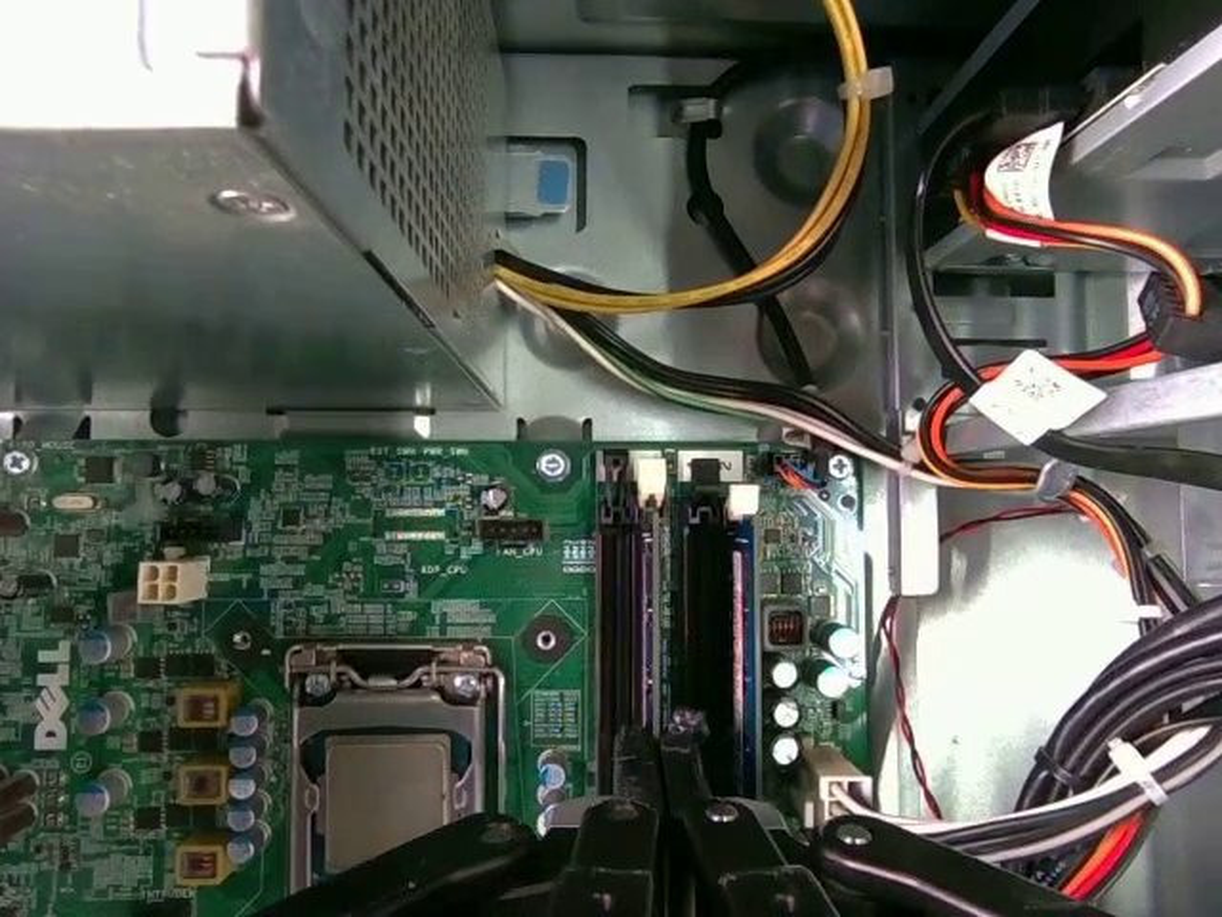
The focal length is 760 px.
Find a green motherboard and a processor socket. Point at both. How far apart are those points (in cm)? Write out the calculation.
Green motherboard: at (384, 537), depth ≈ 19.0 cm
Processor socket: at (392, 784), depth ≈ 18.1 cm
Difference in the image plane ≈ 5.9 cm
Depth difference = 19.0 − 18.1 = 0.9 cm
Distance = √(difference in the image plane² + depth difference²) = √(5.9² + 0.9²) = 6.0 cm
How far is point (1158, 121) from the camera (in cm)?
12.4
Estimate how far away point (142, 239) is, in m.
0.071
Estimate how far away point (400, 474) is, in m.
0.191
